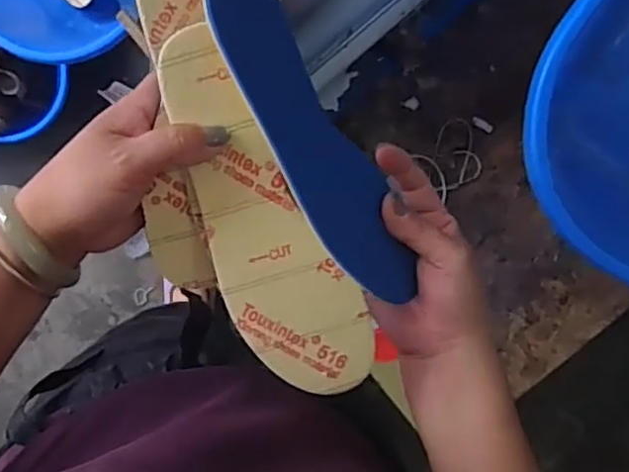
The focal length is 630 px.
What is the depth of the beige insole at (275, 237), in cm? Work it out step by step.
Edge pixels: (160, 52), (355, 387)
Actual size ≈ 22.4 cm
Apparent size = √((355 − 160)² + (387 − 52)²) = 388 px
Distance = focal length × actual size / apparent size = 630 × 22.4 / 388 = 36.4 cm
